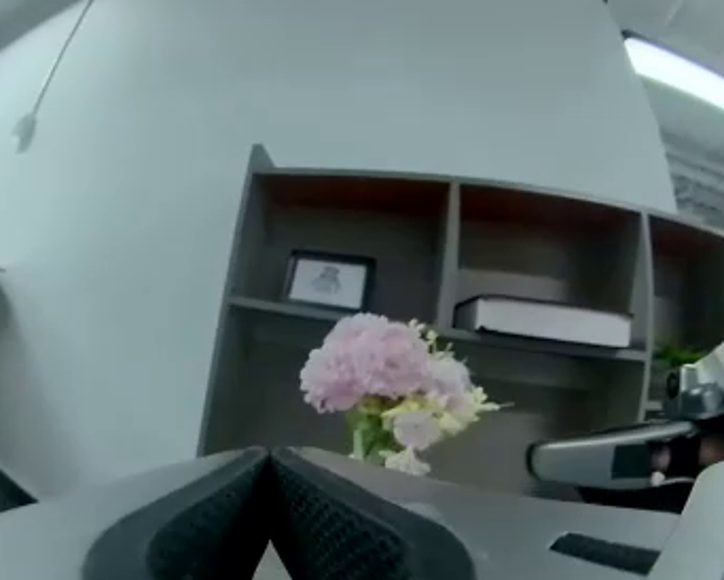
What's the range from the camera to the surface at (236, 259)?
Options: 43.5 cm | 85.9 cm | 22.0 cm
43.5 cm

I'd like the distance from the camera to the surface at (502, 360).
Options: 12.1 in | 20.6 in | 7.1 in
20.6 in

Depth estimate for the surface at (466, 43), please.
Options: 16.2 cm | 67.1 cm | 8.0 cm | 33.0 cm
67.1 cm

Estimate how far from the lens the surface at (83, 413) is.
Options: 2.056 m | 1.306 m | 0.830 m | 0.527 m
0.527 m

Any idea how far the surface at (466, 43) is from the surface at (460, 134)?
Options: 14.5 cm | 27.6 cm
27.6 cm

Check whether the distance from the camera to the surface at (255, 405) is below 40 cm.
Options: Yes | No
No

